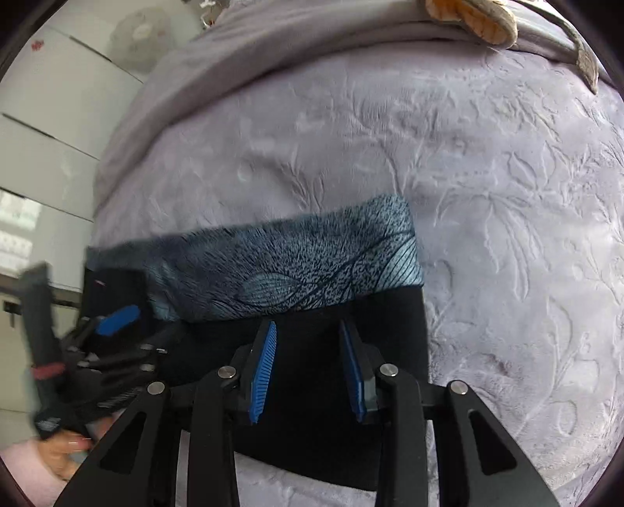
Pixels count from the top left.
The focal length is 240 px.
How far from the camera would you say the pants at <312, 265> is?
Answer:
0.144 meters from the camera.
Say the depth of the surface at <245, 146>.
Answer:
About 0.231 meters.
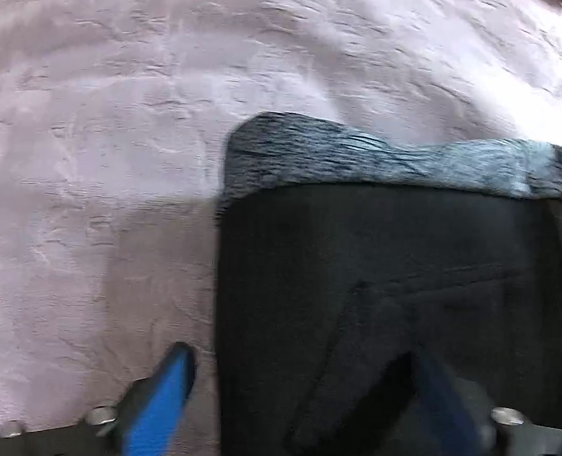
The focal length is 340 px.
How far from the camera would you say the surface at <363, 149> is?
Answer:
0.127 meters from the camera.
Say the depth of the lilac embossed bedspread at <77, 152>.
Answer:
About 0.164 meters.
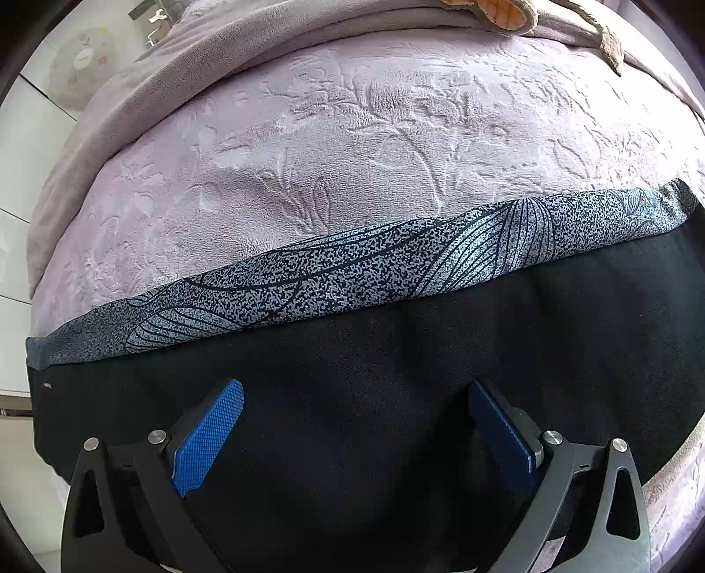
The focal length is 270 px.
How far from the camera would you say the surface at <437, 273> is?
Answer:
0.116 meters from the camera.
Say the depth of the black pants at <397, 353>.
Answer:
About 0.115 meters.
